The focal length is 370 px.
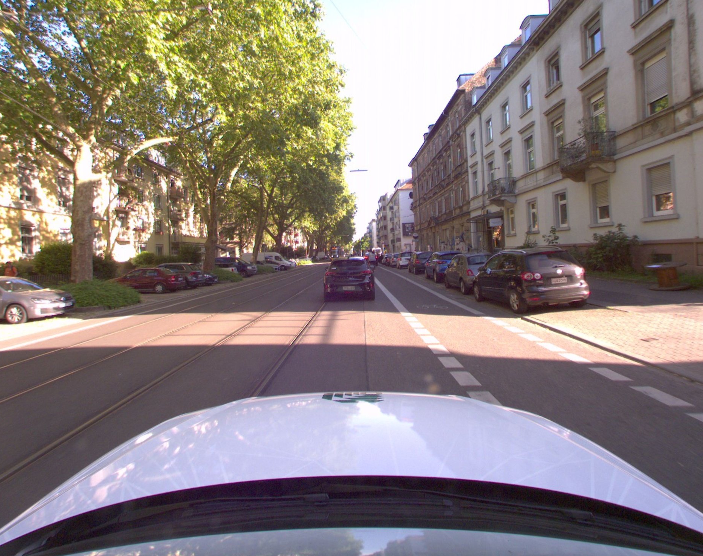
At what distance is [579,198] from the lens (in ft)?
54.6

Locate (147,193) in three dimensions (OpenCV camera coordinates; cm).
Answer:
(-2192, -893, 3853)

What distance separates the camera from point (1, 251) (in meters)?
22.3

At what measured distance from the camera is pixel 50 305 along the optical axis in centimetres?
1170

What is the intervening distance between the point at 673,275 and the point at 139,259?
1490 inches

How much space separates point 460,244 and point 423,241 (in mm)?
19202

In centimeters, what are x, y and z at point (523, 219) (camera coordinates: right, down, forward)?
(1048, -357, 2223)

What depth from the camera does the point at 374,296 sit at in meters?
11.8

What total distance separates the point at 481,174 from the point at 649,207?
16220mm

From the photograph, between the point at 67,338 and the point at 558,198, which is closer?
the point at 67,338

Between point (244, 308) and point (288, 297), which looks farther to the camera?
point (288, 297)

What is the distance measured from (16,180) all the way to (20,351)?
23.5m

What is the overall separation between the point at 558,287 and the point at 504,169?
1811cm

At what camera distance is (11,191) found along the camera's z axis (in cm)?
2291

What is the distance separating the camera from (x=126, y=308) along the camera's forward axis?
47.4 feet

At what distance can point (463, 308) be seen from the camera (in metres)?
10.3

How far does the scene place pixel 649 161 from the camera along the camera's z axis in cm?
1262

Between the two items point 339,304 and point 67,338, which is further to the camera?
point 339,304

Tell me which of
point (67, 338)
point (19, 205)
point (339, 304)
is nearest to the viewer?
point (67, 338)

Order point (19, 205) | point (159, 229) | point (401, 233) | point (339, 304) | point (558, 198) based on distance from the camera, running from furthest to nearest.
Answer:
1. point (401, 233)
2. point (159, 229)
3. point (19, 205)
4. point (558, 198)
5. point (339, 304)

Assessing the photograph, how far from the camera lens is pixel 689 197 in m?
11.3

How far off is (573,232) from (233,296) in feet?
52.2

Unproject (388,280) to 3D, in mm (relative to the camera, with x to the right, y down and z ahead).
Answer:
(2111, 102, 21127)
